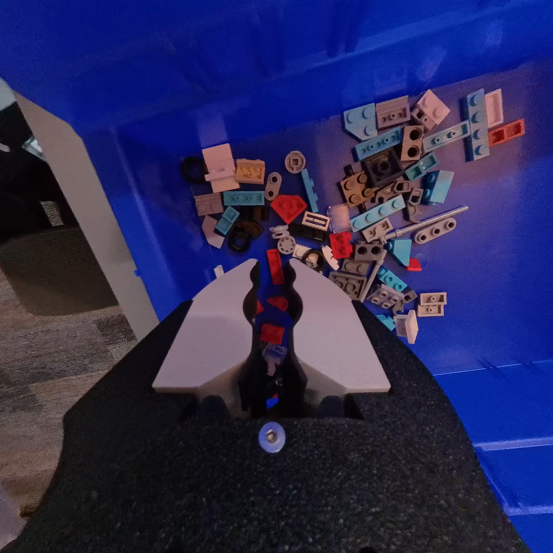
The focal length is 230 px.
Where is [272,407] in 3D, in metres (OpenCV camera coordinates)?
(-0.003, 0.095, 0.169)

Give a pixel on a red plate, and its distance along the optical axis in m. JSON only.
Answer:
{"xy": [275, 266], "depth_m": 0.149}

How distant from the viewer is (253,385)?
163 mm

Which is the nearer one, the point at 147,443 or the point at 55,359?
the point at 147,443

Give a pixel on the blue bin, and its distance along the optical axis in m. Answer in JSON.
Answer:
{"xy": [269, 75], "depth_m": 0.081}

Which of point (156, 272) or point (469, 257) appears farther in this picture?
point (469, 257)

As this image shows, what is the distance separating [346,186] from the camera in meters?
0.129

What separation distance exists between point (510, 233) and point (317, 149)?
127 mm

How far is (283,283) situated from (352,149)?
0.089 m

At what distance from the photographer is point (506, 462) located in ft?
0.395

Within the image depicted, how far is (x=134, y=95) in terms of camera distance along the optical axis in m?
0.076

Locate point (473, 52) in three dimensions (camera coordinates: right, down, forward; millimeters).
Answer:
(81, -93, 96)

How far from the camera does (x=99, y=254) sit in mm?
157

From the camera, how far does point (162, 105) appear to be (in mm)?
84

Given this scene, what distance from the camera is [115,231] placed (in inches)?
5.98

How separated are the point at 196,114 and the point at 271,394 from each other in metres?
0.174

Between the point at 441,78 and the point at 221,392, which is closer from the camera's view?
the point at 221,392

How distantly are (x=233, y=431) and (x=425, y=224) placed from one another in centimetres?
14.5

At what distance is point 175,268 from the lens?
0.369ft
